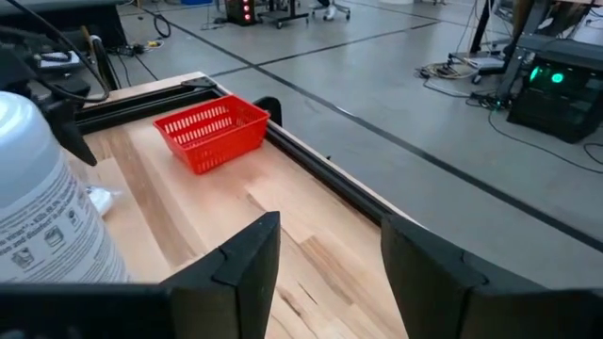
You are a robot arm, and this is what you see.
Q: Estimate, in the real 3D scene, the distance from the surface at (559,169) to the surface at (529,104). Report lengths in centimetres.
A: 63.0
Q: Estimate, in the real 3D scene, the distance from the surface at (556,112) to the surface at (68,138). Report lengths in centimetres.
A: 282.4
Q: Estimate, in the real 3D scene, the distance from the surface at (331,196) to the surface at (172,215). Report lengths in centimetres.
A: 21.1
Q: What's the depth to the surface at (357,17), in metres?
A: 5.066
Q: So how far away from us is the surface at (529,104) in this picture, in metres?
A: 2.290
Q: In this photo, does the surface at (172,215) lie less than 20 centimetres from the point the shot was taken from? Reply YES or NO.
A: NO
